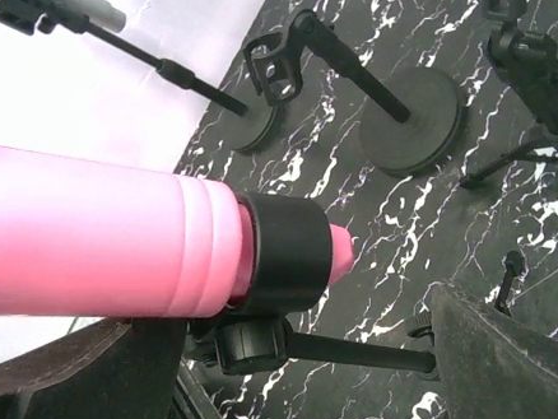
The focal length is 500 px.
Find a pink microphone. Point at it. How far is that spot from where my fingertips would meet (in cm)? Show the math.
Where the fingertips would meet: pixel (309, 293), depth ≈ 14.9 cm
Pink microphone: pixel (17, 233), depth ≈ 8.3 cm
Forward = object depth - fingertip depth = 8.3 - 14.9 = -6.6 cm
Right of the fingertips ≈ -4.8 cm
Down from the fingertips ≈ -1.9 cm
Total distance = √(forward² + right² + down²) = √((-6.6)² + (-4.8)² + (-1.9)²) = 8.4 cm
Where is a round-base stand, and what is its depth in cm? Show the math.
Location: (405, 148)
Opposite edges: (374, 164), (452, 79)
Size in pixels = √((452 - 374)² + (164 - 79)²) = 115 px
True size ≈ 11.1 cm
Distance from the camera = focal length · true size / size in pixels = 500 · 11.1 / 115 = 48.3 cm
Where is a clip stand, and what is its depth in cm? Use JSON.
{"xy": [410, 116], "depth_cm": 49.4}
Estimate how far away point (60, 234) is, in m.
0.09
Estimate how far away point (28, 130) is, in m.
0.68
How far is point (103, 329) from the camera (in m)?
0.10
